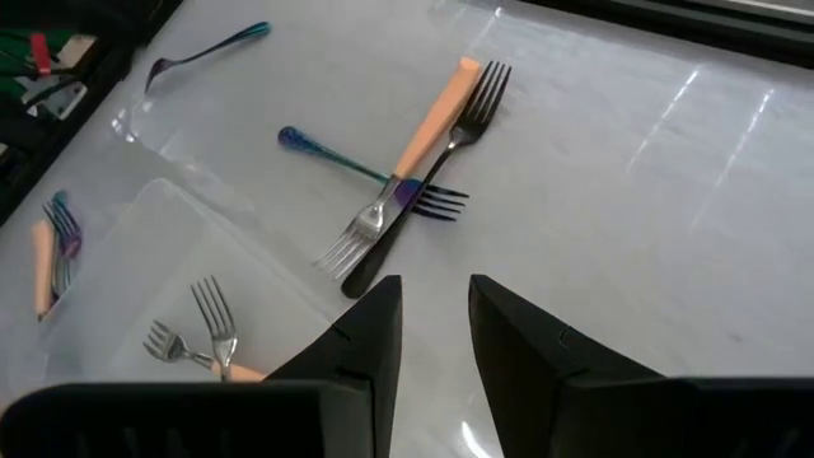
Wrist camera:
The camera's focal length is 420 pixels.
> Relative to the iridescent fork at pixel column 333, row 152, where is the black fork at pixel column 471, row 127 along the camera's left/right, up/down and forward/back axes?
Right 11.1 centimetres, up 1.1 centimetres, back 4.1 centimetres
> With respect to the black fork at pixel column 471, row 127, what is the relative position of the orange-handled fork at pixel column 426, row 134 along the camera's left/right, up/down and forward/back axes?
Left 3.3 centimetres, down 0.4 centimetres, forward 0.5 centimetres
